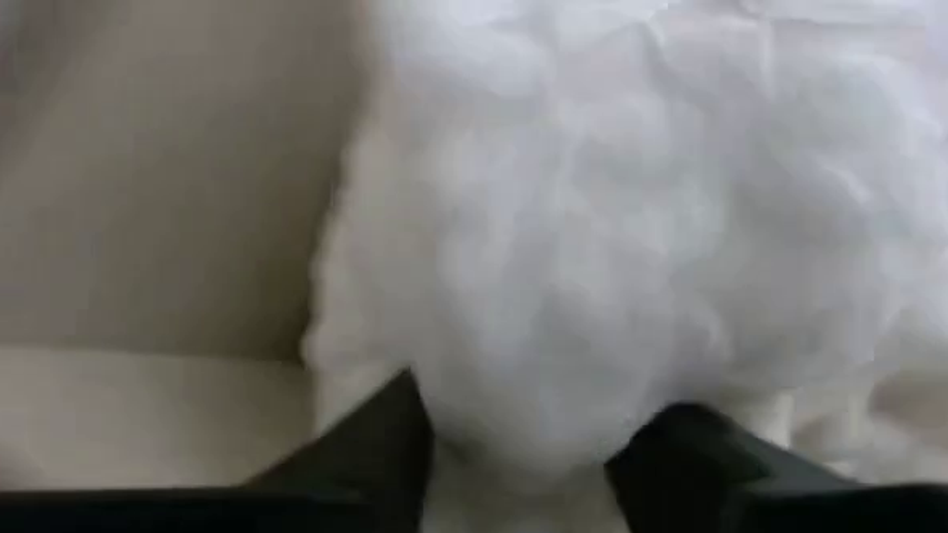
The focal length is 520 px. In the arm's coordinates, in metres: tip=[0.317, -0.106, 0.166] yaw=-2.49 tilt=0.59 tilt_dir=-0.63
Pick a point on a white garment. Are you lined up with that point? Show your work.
White garment: pixel (649, 226)
Spot straight below the gripper: (513, 380)
Error right in the picture ≈ 0.023 m
Error up in the picture ≈ 0.022 m
Picture right, in the arm's axes = (cos(yaw), sin(yaw)) = (cos(-2.49), sin(-2.49)) = (-0.795, -0.606)
Picture up, in the arm's axes = (-sin(yaw), cos(yaw)) = (0.606, -0.795)
Move = error right × picture right + error up × picture up = 0.023 × (-0.795, -0.606) + 0.022 × (0.606, -0.795) = (-0.005, -0.031) m
New position = tip + move = (0.317, -0.106) + (-0.005, -0.031) = (0.312, -0.137) m
Distance to move = √((-0.005)² + (-0.031)²) = 0.031 m
Lined up (within 0.02 m)? 0.031 ≥ 0.02, so no
